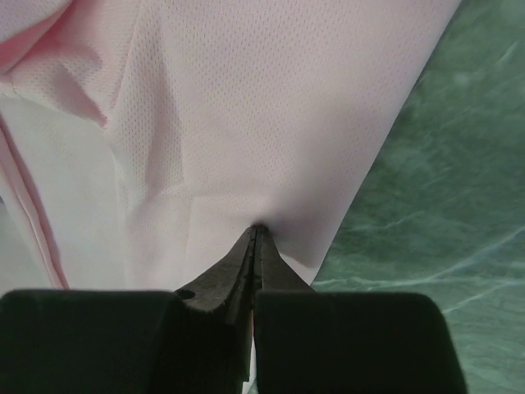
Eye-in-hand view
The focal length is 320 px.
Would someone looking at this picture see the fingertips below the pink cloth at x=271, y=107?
Yes.
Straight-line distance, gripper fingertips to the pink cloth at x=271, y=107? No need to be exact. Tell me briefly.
The fingertips are 0.06 meters from the pink cloth at x=271, y=107.
